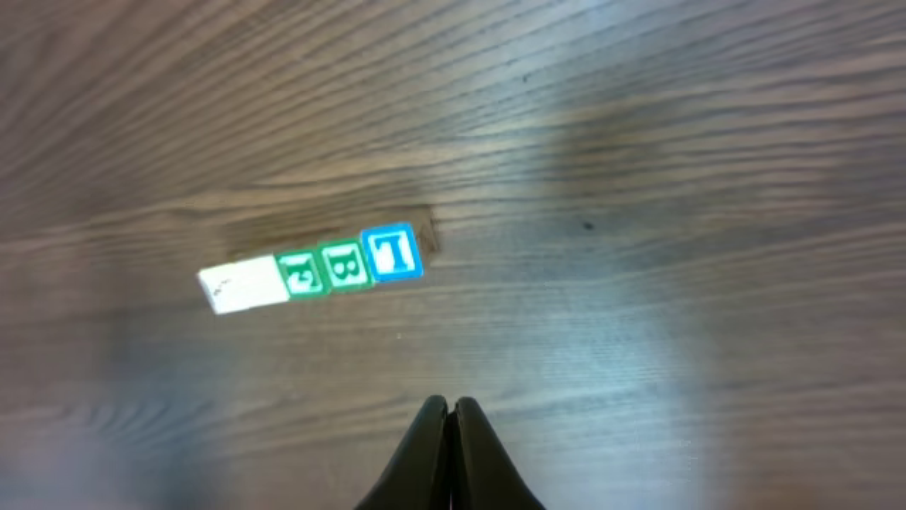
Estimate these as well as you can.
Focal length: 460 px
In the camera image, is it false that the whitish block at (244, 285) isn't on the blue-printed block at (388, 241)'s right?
no
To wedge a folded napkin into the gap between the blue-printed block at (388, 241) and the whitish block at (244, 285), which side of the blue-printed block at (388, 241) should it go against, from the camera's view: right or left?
left
